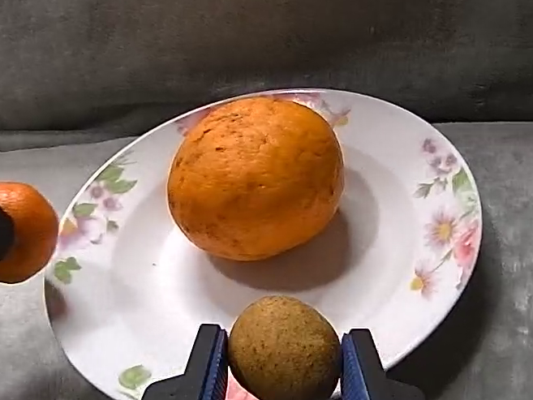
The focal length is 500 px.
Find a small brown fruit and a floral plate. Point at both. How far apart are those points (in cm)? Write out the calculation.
Small brown fruit: at (285, 353), depth ~ 11.0 cm
Floral plate: at (394, 257), depth ~ 19.0 cm
Offset in the image plane ~ 4.6 cm
Depth offset = 19.0 - 11.0 = 8.0 cm
Distance = sqrt(offset in the image plane**2 + depth offset**2) = sqrt(4.6**2 + 8.0**2) = 9.2 cm
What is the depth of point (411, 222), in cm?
19.7
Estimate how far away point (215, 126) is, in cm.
19.0
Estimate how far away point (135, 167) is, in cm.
24.6
